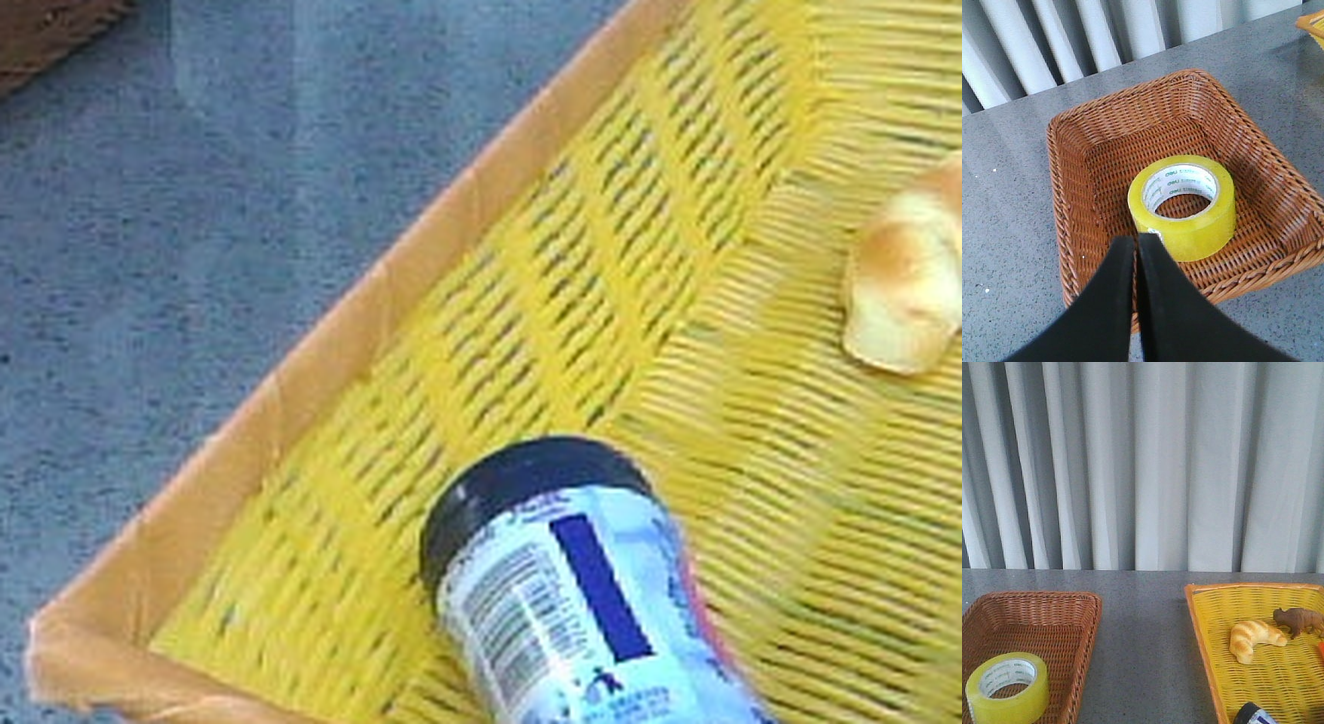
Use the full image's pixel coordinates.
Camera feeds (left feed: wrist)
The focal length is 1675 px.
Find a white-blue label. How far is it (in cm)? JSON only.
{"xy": [601, 646], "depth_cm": 26.6}
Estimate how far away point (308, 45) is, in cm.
55.4
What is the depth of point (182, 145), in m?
0.500
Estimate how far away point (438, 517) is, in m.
0.306
